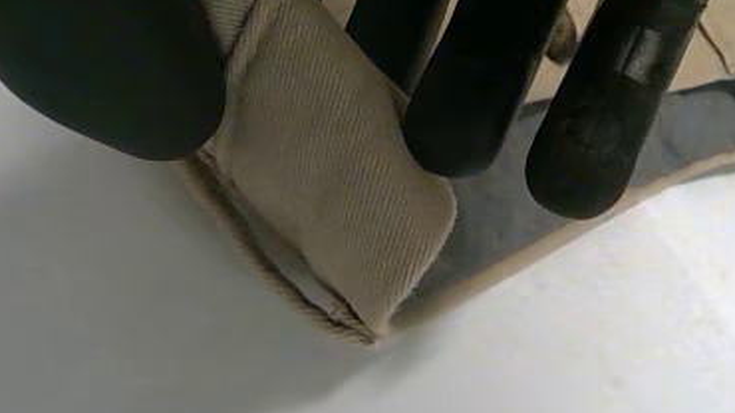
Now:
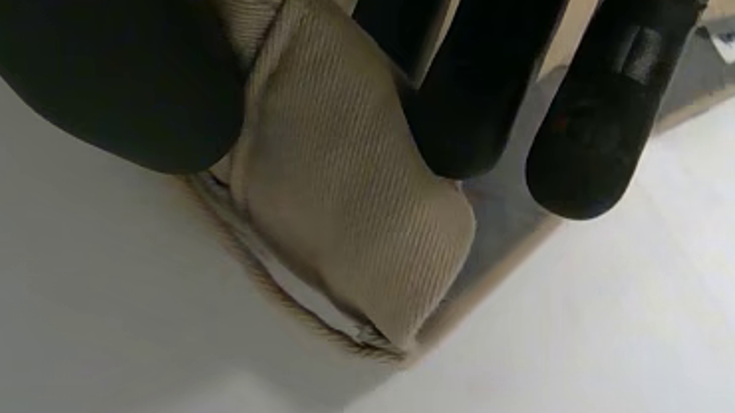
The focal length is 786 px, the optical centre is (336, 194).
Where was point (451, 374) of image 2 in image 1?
out of view
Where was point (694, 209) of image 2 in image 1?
out of view
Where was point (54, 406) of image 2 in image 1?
out of view
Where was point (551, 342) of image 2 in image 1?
out of view
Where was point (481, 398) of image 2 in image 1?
out of view
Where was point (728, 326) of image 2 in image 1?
out of view
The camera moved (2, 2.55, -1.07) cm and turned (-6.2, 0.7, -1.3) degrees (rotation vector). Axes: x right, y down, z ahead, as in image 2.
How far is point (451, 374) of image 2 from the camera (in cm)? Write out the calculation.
Same point in image 1: out of view, so can't triangulate
Estimated depth ≈ 16.9 cm
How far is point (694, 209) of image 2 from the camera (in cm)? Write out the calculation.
Same point in image 1: out of view, so can't triangulate
Estimated depth ≈ 23.5 cm
